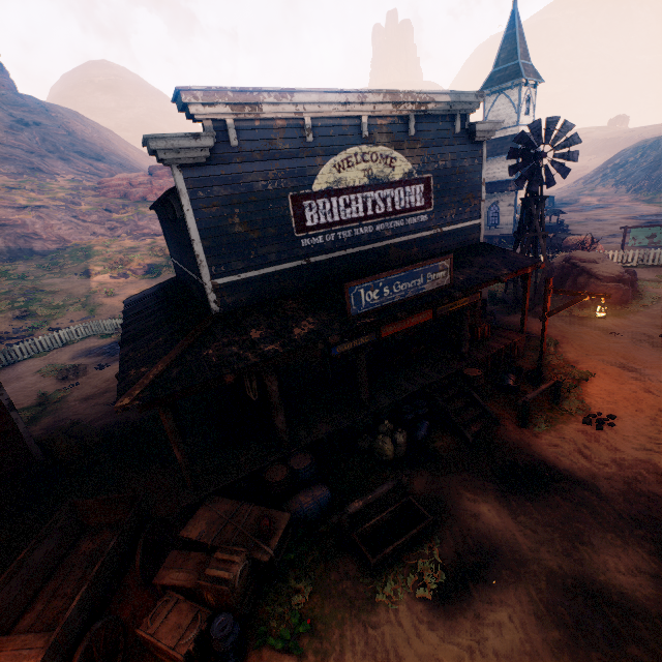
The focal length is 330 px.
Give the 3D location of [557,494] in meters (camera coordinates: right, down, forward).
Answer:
(4.91, 3.56, 7.19)

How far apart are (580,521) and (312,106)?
35.2 feet

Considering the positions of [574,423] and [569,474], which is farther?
[574,423]

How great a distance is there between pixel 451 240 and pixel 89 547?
41.8 feet

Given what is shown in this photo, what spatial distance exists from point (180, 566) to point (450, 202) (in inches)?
479

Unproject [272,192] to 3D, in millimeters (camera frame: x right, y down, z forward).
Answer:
(-1444, -3412, 8180)

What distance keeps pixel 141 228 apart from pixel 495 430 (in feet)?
148

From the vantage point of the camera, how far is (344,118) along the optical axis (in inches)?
339

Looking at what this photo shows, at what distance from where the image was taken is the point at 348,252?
9680mm

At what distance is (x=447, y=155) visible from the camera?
10602mm

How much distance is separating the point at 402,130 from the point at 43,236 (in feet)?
141

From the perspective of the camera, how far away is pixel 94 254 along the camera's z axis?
115 feet

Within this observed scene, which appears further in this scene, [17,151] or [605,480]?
[17,151]

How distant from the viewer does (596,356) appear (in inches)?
472

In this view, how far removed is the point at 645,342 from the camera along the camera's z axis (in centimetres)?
1237

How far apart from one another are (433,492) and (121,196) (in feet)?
181

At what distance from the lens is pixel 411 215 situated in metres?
10.5

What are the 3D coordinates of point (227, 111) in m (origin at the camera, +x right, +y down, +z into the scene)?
(-2.22, -4.69, 7.06)

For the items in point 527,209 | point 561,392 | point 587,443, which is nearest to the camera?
point 587,443

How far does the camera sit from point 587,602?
17.6 feet

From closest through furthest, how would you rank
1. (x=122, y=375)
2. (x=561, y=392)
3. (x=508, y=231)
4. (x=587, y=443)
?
1. (x=122, y=375)
2. (x=587, y=443)
3. (x=561, y=392)
4. (x=508, y=231)

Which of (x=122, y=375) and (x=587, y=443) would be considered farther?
(x=587, y=443)

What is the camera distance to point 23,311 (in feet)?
76.5
